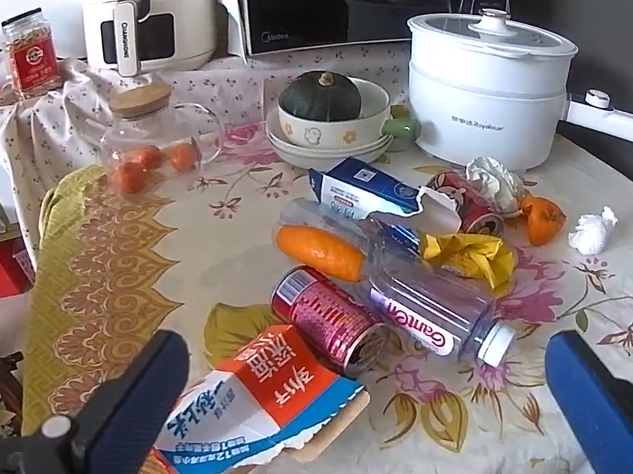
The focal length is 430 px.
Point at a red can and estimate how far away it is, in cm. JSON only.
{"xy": [332, 321], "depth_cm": 28.9}
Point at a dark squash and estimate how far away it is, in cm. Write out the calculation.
Pixel: (324, 97)
Endpoints: (281, 94), (360, 98)
Apparent span = sqrt((360 - 281)^2 + (98 - 94)^2) = 79 px
Real span: about 10.1 cm
Depth = focal length * real span / apparent span = 430 * 10.1 / 79 = 55.0 cm
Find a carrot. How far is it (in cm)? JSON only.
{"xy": [320, 249], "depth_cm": 32.5}
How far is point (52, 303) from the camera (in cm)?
33.8
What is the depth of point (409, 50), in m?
0.70
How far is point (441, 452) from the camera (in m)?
0.25
